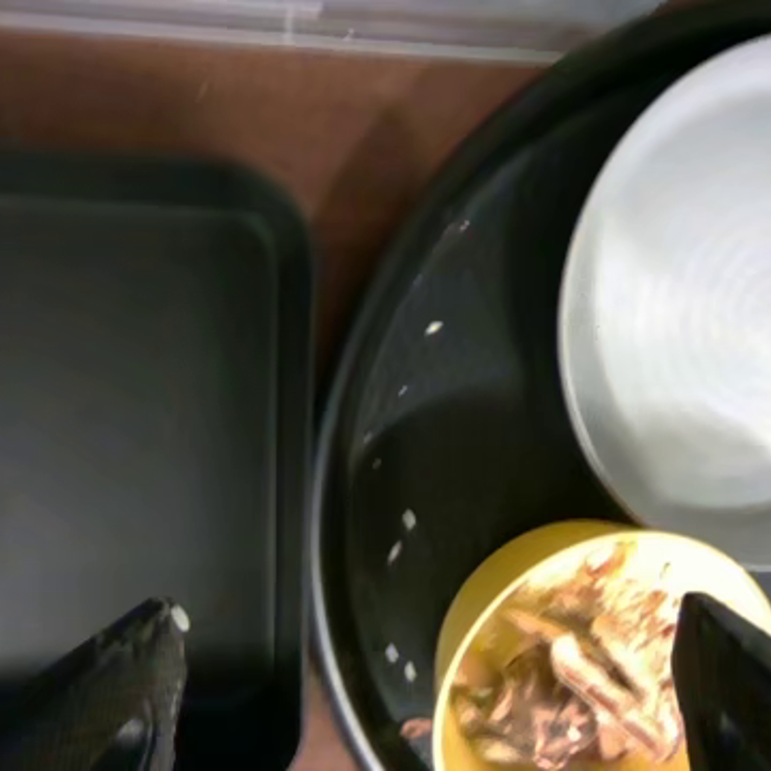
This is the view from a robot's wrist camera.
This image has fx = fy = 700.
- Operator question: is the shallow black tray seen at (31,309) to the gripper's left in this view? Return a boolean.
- true
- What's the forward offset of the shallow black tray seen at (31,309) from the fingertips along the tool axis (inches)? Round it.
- 5in from the fingertips.
